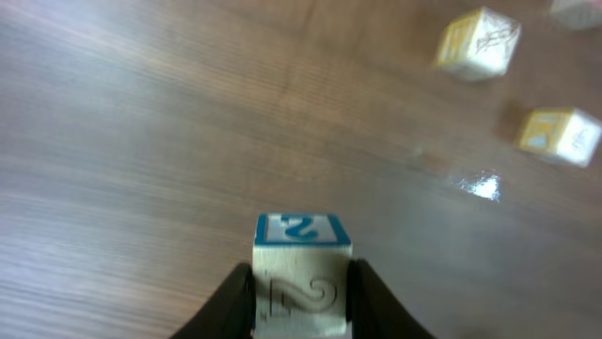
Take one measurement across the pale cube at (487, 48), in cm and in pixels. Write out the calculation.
Real span ≈ 4.5 cm
Endpoints: (445, 32), (511, 58)
Span in the image = sqrt((511 - 445)^2 + (58 - 32)^2) = 71 px
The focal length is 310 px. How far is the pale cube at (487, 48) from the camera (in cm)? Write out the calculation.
Distance from the camera = focal length * real span / span in the image = 310 * 4.5 / 71 = 19.6 cm
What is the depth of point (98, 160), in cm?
18.4
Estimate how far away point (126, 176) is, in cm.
18.8
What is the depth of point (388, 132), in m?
0.21
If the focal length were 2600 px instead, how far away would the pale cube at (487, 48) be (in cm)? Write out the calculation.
Distance from the camera = focal length * real span / span in the image = 2600 * 4.5 / 71 = 164.8 cm
